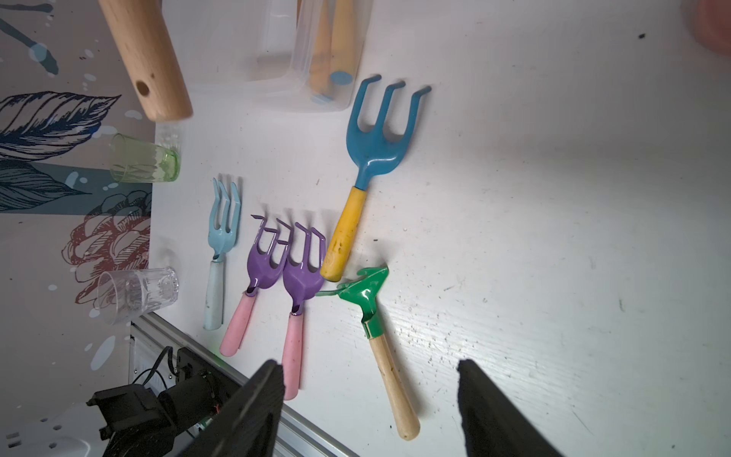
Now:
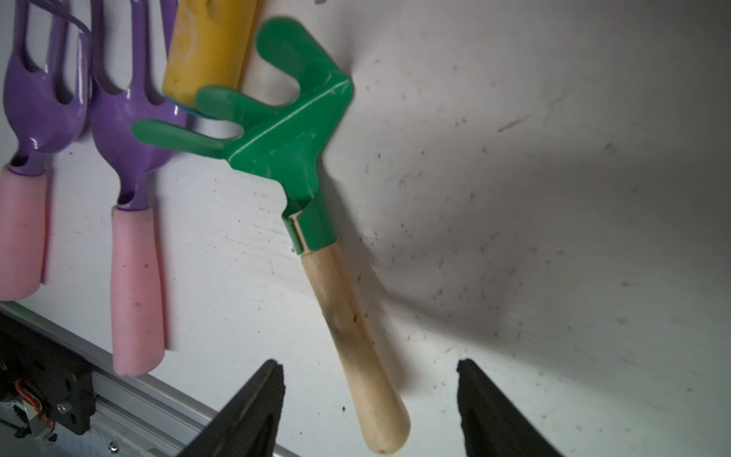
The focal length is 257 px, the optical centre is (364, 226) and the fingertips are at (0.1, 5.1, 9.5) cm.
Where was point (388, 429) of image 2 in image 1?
[408, 425]
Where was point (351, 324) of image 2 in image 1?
[390, 371]
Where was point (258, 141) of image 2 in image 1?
[351, 288]
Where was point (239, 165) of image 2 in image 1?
[342, 297]
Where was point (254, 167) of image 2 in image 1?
[348, 298]
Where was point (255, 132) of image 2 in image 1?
[349, 284]
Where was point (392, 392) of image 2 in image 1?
[410, 407]
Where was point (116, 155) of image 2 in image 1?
[291, 289]
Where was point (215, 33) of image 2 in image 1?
[339, 257]
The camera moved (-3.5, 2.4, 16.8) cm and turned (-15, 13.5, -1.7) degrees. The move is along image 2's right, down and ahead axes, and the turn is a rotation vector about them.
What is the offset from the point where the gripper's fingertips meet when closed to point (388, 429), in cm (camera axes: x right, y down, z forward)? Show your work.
In image 1: (408, 425)
Lens distortion: small, but non-square pixels can throw off triangulation
Estimated depth ≈ 11.1 cm
Right of the camera ≈ 1.0 cm
Down from the camera ≈ 8.2 cm
Offset = (right, down, depth) - fingertips = (1.0, 8.2, 11.1) - (0.1, 5.1, 9.5) = (0.9, 3.1, 1.6) cm
Between the fingers? no
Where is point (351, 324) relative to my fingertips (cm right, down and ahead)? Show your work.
In image 1: (390, 371)
Lens distortion: small, but non-square pixels can throw off triangulation
Estimated depth ≈ 10.9 cm
Right of the camera ≈ -0.5 cm
Down from the camera ≈ 3.9 cm
Offset = (right, down, depth) - fingertips = (-0.5, 3.9, 10.9) - (0.1, 5.1, 9.5) = (-0.6, -1.2, 1.4) cm
Between the fingers? no
